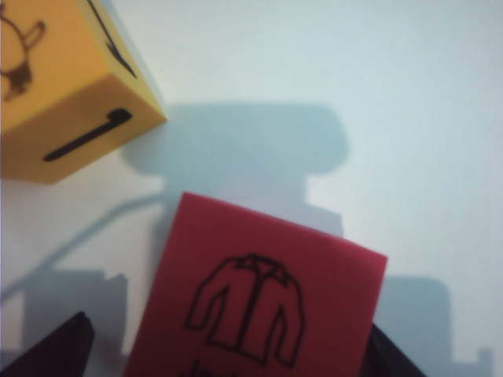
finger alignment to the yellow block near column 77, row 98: Left by 0.037 m, up by 0.053 m
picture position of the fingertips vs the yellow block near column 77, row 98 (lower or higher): Lower
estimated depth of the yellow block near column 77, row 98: 0.092 m
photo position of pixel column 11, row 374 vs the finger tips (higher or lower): Lower
